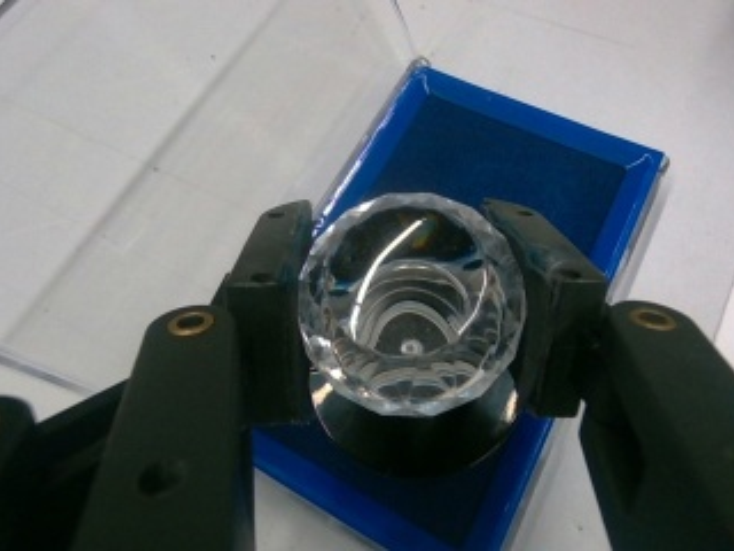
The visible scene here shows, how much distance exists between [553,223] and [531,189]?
13 mm

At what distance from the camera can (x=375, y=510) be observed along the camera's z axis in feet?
0.390

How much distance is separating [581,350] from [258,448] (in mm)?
83

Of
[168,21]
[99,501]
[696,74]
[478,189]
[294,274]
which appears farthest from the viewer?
[168,21]

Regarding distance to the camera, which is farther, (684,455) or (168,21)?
(168,21)

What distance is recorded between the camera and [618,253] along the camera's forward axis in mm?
137

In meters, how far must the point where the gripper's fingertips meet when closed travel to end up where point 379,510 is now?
0.062

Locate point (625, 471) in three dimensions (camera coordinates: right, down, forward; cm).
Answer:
(3.7, 2.8, 7.0)

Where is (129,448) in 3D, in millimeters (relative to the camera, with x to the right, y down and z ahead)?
(-26, 19, 55)

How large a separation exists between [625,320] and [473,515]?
0.066 m

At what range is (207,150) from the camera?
18.1cm

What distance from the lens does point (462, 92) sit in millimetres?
162

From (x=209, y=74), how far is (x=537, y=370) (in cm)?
17.1

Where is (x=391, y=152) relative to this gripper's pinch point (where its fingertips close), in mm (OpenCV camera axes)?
(2, -34, 47)

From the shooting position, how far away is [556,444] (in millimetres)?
134

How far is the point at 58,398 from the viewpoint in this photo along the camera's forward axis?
5.96 inches

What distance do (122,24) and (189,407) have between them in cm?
20.8

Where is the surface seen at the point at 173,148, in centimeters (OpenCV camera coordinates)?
(-7.1, -4.7, 18.3)

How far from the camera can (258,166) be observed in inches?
6.95

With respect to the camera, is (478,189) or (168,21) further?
(168,21)

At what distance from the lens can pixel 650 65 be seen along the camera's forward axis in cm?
17.8

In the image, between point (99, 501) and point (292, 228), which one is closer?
point (99, 501)

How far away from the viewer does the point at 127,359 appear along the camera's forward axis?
0.506ft

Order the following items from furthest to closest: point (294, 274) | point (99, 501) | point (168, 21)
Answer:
point (168, 21), point (294, 274), point (99, 501)

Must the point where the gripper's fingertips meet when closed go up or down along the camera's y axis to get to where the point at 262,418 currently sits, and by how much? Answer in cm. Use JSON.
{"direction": "down", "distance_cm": 3.0}

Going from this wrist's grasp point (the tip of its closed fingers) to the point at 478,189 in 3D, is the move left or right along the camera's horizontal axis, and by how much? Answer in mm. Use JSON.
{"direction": "right", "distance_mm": 27}

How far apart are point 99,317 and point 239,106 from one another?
0.090m
